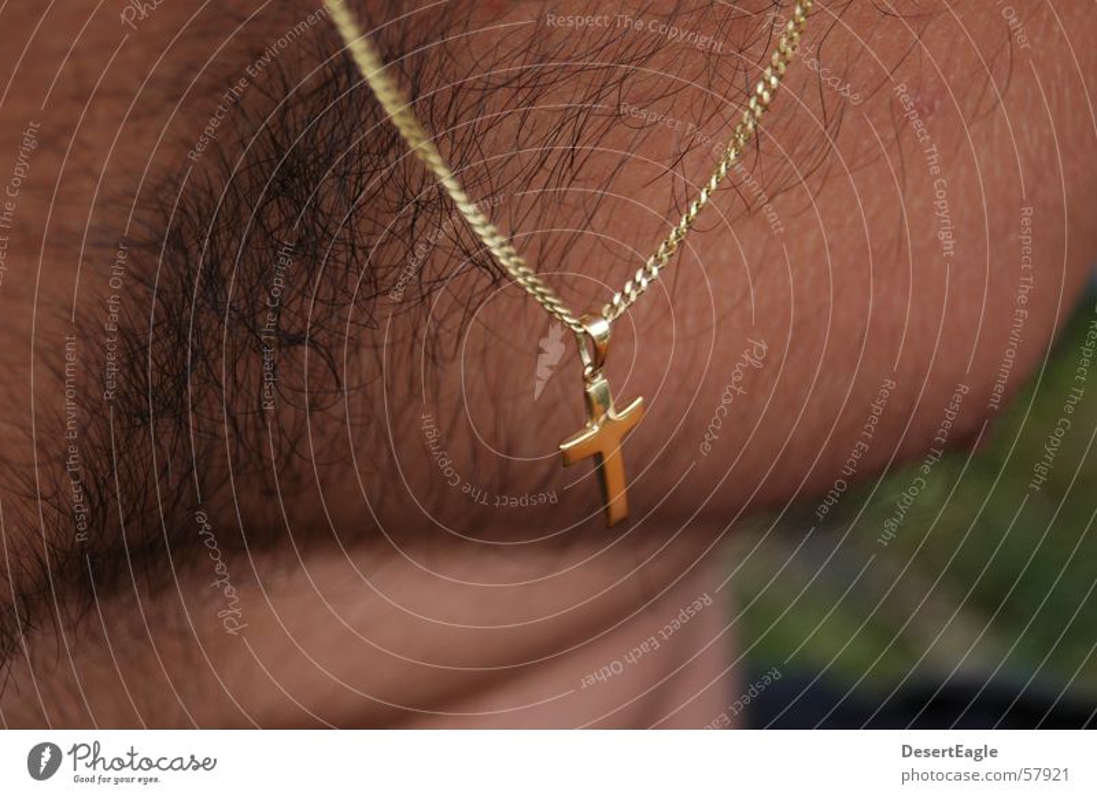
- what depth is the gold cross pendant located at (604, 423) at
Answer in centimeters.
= 20.2
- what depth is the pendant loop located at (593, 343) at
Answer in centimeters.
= 20.5
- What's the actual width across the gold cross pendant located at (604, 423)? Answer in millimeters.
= 10
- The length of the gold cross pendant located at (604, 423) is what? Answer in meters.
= 0.025
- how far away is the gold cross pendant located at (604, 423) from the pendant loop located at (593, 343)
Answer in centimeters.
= 1.0
